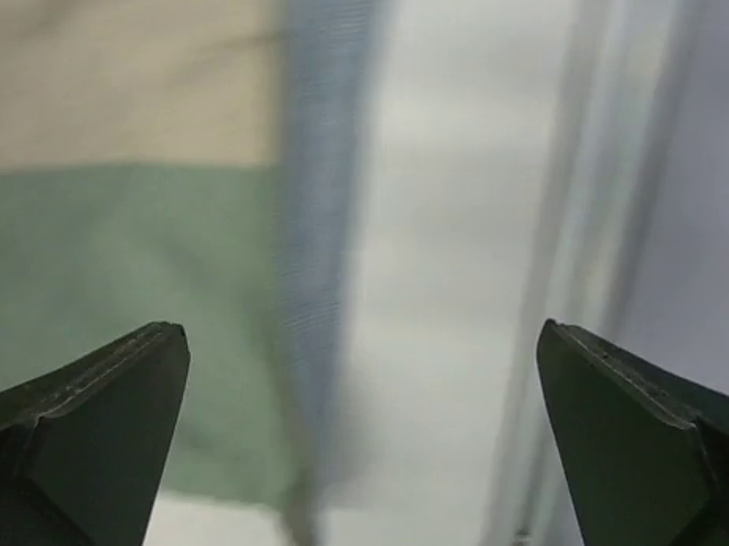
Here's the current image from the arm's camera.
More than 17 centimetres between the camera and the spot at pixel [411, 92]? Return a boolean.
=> true
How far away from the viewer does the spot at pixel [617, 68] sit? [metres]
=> 0.301 metres
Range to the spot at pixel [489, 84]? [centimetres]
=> 30.1 centimetres
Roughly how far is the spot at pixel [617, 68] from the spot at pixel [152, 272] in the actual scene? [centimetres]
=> 25.9 centimetres
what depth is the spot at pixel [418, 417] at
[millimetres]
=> 369 millimetres
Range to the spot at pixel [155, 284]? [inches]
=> 13.0 inches
